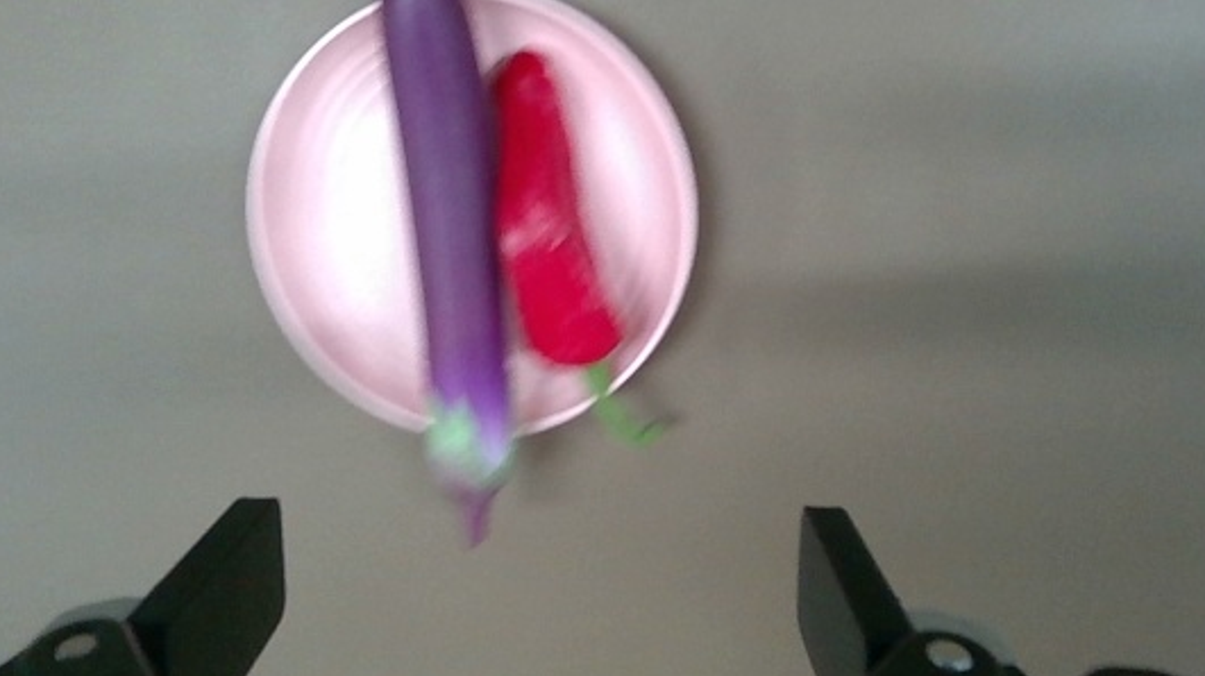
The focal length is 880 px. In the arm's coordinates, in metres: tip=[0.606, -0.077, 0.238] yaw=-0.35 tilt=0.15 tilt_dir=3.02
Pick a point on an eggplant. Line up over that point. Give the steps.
Eggplant: at (443, 193)
Spot straight below the gripper: (651, 303)
Offset right in the picture: about -0.076 m
Offset up in the picture: about 0.052 m
Picture right, in the arm's axes = (cos(yaw), sin(yaw)) = (cos(-0.35), sin(-0.35)) = (0.939, -0.343)
Picture up, in the arm's axes = (-sin(yaw), cos(yaw)) = (0.343, 0.939)
Move = offset right * picture right + offset up * picture up = -0.076 * (0.939, -0.343) + 0.052 * (0.343, 0.939) = (-0.054, 0.075) m
Target = tip + move = (0.606, -0.077) + (-0.054, 0.075) = (0.552, -0.002) m
Length of the move = sqrt((-0.054)^2 + 0.075^2) = 0.092 m
Already lined up (within 0.02 m)? 0.092 >= 0.02, so no
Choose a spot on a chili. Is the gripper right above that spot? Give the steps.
Chili: at (552, 239)
Spot straight below the gripper: (651, 303)
Offset right in the picture: about -0.036 m
Offset up in the picture: about 0.033 m
Picture right, in the arm's axes = (cos(yaw), sin(yaw)) = (cos(-0.35), sin(-0.35)) = (0.939, -0.343)
Picture up, in the arm's axes = (-sin(yaw), cos(yaw)) = (0.343, 0.939)
Move = offset right * picture right + offset up * picture up = -0.036 * (0.939, -0.343) + 0.033 * (0.343, 0.939) = (-0.022, 0.043) m
Target = tip + move = (0.606, -0.077) + (-0.022, 0.043) = (0.584, -0.034) m
Length of the move = sqrt((-0.022)^2 + 0.043^2) = 0.048 m
Lined up (within 0.02 m)? 0.048 >= 0.02, so no
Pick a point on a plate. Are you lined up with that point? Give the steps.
Plate: at (330, 239)
Spot straight below the gripper: (651, 303)
Offset right in the picture: about -0.150 m
Offset up in the picture: about 0.027 m
Picture right, in the arm's axes = (cos(yaw), sin(yaw)) = (cos(-0.35), sin(-0.35)) = (0.939, -0.343)
Picture up, in the arm's axes = (-sin(yaw), cos(yaw)) = (0.343, 0.939)
Move = offset right * picture right + offset up * picture up = -0.150 * (0.939, -0.343) + 0.027 * (0.343, 0.939) = (-0.132, 0.077) m
Target = tip + move = (0.606, -0.077) + (-0.132, 0.077) = (0.474, 0.000) m
Length of the move = sqrt((-0.132)^2 + 0.077^2) = 0.153 m
Lined up (within 0.02 m)? 0.153 >= 0.02, so no
